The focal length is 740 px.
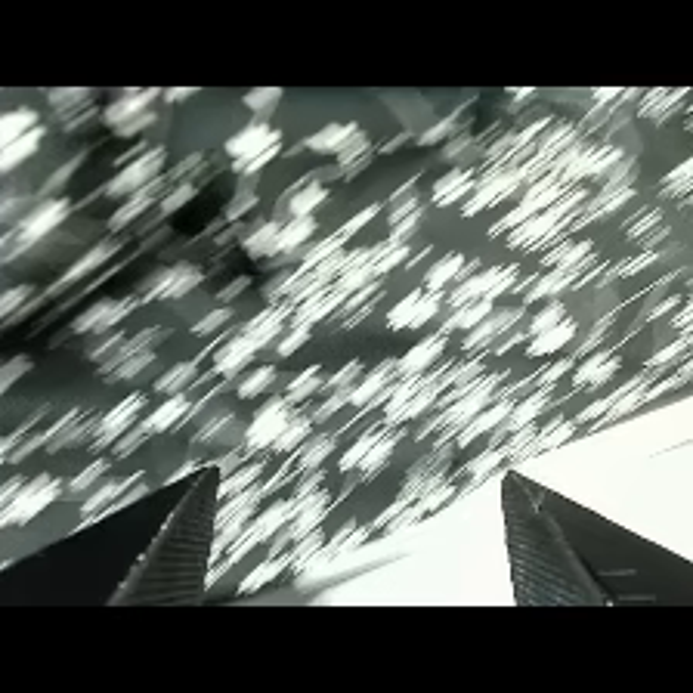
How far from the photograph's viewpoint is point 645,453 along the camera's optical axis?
1.272ft

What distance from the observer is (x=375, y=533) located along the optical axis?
357mm

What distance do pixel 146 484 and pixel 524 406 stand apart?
174 millimetres

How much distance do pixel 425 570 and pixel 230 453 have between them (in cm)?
13.8

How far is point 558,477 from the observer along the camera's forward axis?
383 mm

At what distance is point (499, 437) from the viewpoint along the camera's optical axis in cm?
35.1

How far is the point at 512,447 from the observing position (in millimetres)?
356

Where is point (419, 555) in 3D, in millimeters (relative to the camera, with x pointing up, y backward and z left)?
(-100, -381, -47)

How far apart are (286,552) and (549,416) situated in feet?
0.460

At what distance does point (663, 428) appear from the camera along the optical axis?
38.5 centimetres

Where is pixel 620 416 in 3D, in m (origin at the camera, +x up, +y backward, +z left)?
(-0.027, -0.364, -0.145)

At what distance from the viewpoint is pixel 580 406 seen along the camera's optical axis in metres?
0.355

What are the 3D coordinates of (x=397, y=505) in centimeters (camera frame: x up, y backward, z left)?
(-6.9, -35.3, -3.4)

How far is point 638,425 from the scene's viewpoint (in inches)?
15.11

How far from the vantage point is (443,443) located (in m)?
0.342

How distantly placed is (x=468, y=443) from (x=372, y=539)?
0.066 meters

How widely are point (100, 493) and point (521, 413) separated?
0.191m

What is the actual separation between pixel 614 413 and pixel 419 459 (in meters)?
0.102
